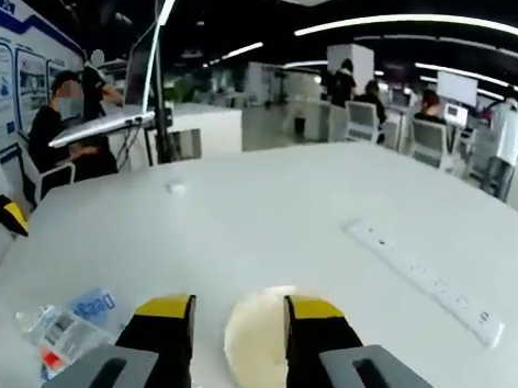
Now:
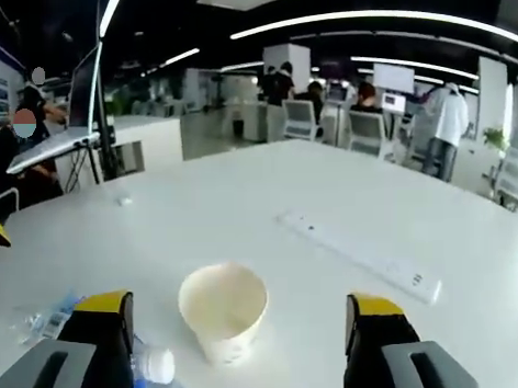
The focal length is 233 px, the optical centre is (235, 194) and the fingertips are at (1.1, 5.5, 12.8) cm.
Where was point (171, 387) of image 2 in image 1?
out of view
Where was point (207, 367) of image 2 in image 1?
out of view
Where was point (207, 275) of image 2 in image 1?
[266, 294]
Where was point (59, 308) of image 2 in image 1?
[77, 304]
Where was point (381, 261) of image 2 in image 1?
[451, 292]
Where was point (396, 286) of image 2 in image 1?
[463, 323]
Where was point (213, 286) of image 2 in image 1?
[270, 304]
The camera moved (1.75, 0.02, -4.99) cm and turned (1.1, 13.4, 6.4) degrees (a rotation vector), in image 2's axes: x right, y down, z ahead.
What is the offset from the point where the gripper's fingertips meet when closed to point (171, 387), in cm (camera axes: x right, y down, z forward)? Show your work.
Match in image 1: out of view, so can't triangulate
Depth ≈ 14.1 cm
Right of the camera ≈ -5.4 cm
Down from the camera ≈ 16.5 cm
From the fingertips = (right, down, depth) − fingertips = (-5.4, 16.5, 14.1) − (1.1, 5.5, 12.8) = (-6.5, 11.0, 1.3) cm
Between the fingers? no
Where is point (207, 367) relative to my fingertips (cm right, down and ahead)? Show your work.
Match in image 1: out of view, so can't triangulate
Depth ≈ 16.8 cm
Right of the camera ≈ -2.5 cm
Down from the camera ≈ 15.9 cm
From the fingertips = (right, down, depth) − fingertips = (-2.5, 15.9, 16.8) − (1.1, 5.5, 12.8) = (-3.6, 10.4, 4.0) cm
Between the fingers? no
